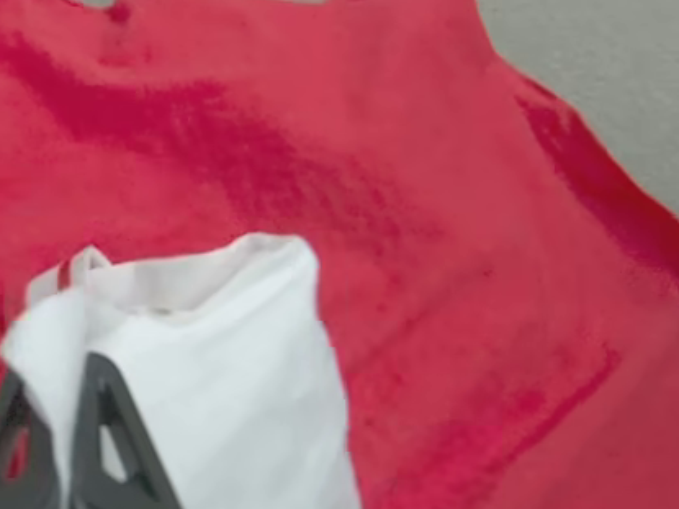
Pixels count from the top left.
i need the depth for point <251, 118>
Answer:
10.0 inches.
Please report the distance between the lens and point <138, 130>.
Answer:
9.9 inches.
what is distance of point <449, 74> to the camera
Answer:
12.3 inches.
